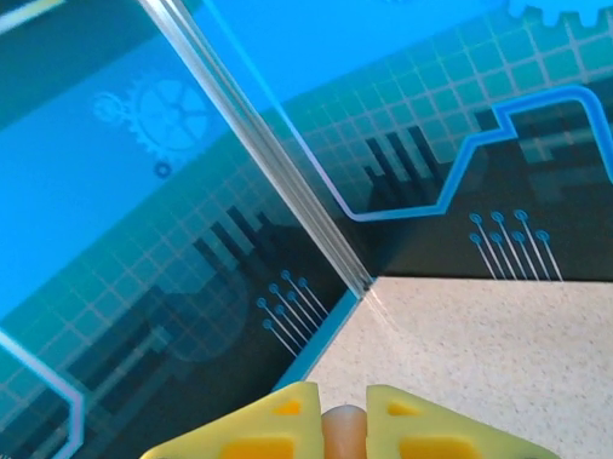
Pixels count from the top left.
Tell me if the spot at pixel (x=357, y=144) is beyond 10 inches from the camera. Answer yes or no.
Yes
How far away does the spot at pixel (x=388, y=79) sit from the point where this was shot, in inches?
Around 25.3 inches
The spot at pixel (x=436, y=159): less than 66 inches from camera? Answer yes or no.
Yes
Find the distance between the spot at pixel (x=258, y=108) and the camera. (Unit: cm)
Around 86.4 centimetres
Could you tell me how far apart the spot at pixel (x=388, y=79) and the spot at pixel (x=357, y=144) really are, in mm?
Around 144 millimetres
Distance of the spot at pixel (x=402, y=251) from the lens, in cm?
Around 88.0 centimetres
